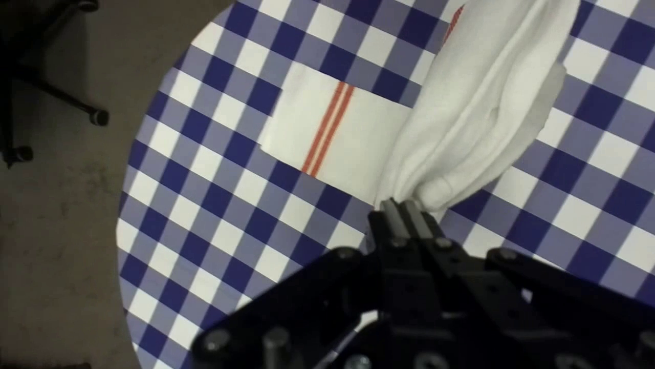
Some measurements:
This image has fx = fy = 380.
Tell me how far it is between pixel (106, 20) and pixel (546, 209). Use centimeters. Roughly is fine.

It comes to 169 cm.

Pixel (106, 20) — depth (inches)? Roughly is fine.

The depth is 59 in.

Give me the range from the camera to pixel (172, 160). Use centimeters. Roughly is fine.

61 cm.

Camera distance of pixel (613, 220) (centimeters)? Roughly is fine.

I'd estimate 47 cm.

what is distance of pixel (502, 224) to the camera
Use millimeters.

499 mm from the camera.

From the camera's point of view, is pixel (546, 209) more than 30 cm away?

yes

